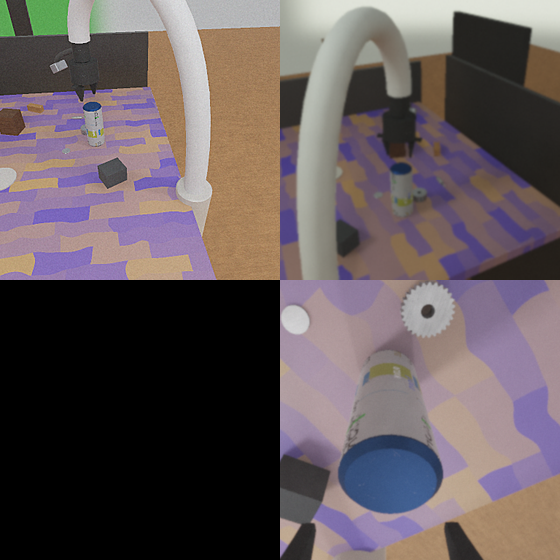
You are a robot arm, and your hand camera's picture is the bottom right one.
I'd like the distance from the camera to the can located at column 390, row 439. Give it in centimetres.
11.0
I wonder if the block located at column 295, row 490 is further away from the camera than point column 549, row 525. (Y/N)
N.
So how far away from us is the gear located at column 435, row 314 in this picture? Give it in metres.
0.188
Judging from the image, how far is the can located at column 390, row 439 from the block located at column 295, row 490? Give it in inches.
7.6
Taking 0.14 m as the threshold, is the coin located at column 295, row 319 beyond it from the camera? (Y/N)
Y.
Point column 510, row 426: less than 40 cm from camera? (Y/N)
Y.
